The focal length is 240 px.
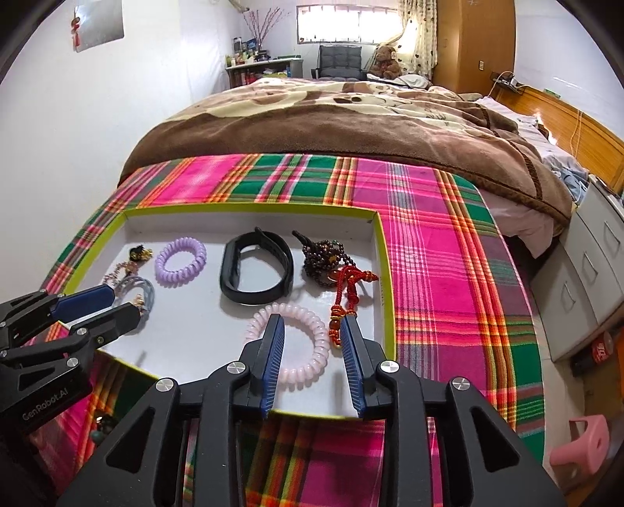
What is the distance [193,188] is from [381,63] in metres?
2.575

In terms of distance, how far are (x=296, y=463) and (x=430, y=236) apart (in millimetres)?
213

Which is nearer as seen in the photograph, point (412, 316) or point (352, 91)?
point (412, 316)

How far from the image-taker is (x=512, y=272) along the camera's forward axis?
0.571 feet

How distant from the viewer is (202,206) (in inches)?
8.05

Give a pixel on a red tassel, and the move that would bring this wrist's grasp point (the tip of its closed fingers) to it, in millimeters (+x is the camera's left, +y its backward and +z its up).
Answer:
(349, 290), offset (-25, -31, 17)

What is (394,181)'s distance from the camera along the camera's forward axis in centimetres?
27.6

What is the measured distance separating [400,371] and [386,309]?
6.3 cm

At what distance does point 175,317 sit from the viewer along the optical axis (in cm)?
15.9

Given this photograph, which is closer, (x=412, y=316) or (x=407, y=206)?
(x=412, y=316)

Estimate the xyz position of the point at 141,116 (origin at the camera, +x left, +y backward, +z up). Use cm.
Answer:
(117.8, -113.1, 101.2)

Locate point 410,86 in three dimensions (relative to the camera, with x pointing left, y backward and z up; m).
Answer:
(-0.961, -1.694, 1.678)

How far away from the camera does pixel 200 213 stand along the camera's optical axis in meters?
0.208

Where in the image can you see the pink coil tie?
[290,339]

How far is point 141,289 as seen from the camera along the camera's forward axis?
177 mm

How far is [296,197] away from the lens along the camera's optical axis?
0.255 m

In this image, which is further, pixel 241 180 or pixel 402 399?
pixel 241 180

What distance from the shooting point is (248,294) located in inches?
6.15

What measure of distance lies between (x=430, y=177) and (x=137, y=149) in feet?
2.998
